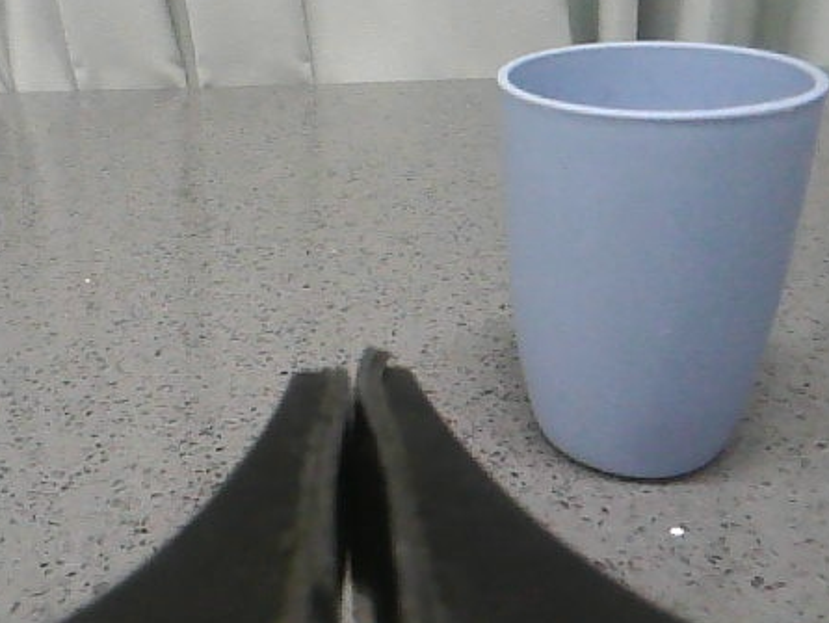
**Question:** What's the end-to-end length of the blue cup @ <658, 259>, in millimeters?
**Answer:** 121 millimeters

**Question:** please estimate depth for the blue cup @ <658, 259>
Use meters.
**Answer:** 0.21 meters

